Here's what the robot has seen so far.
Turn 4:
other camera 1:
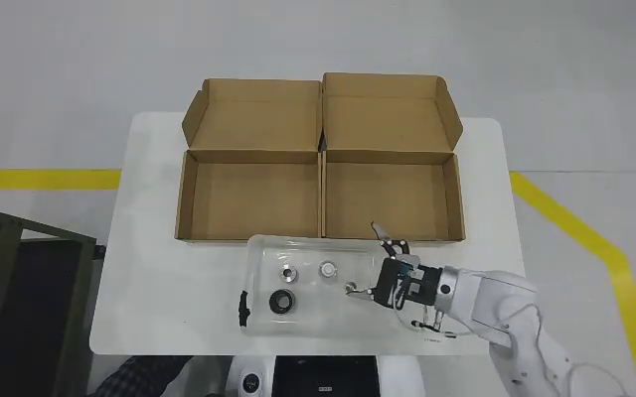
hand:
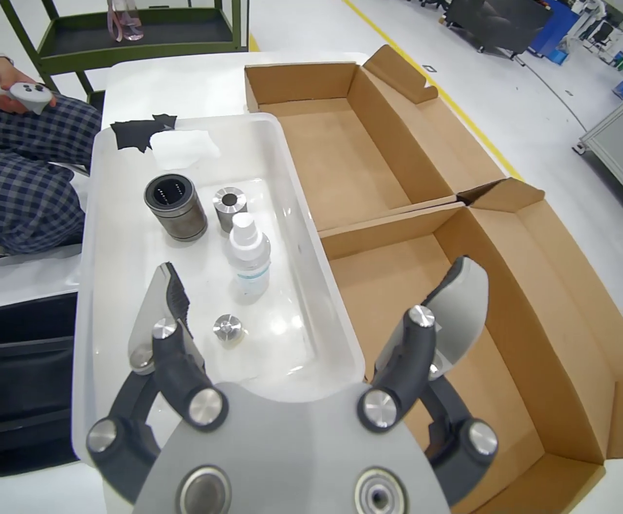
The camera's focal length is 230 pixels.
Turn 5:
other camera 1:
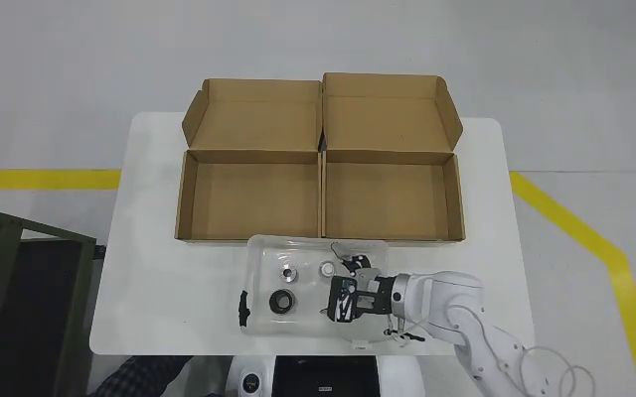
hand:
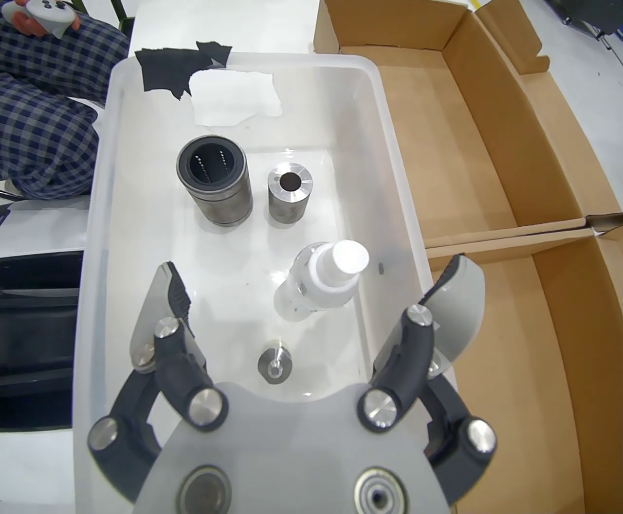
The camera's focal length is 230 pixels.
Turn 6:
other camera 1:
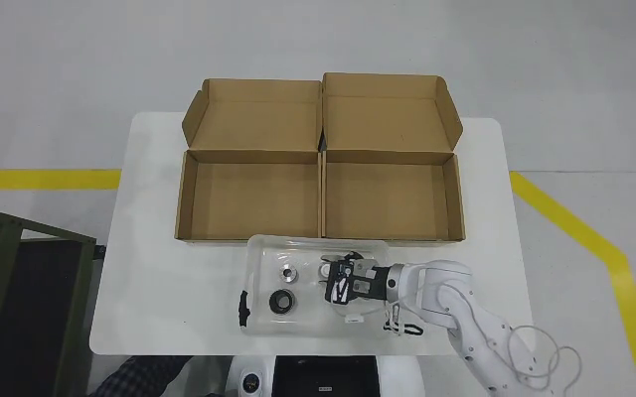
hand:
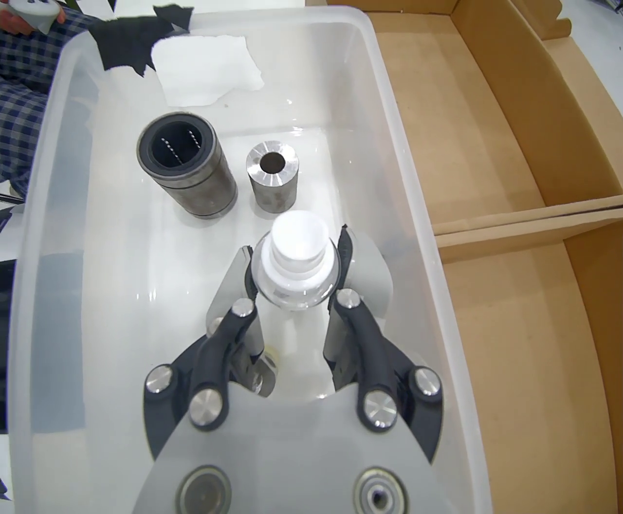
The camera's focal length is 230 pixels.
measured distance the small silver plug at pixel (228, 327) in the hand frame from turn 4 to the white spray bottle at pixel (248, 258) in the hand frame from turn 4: 2.9 inches
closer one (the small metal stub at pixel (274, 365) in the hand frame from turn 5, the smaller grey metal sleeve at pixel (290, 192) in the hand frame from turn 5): the small metal stub
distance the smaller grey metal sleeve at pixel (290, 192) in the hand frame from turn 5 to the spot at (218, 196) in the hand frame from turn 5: 2.2 inches
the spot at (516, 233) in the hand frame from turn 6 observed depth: 5.7 inches
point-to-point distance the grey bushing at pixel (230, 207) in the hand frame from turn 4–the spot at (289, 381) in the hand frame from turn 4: 8.0 inches
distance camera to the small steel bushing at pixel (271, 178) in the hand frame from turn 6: 6.5 inches
